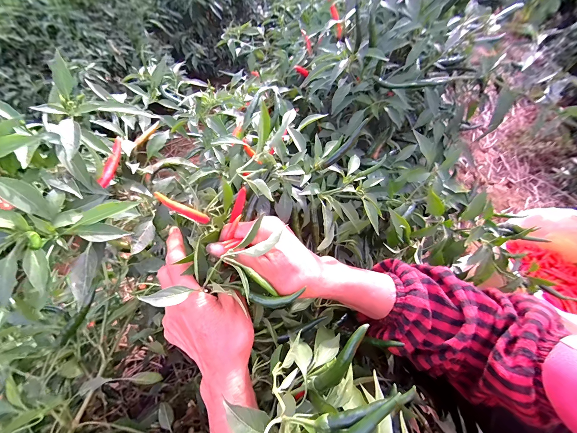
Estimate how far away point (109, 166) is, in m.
0.270
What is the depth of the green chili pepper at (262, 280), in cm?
23.5
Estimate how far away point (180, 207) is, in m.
0.234
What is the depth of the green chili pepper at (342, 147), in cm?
27.5
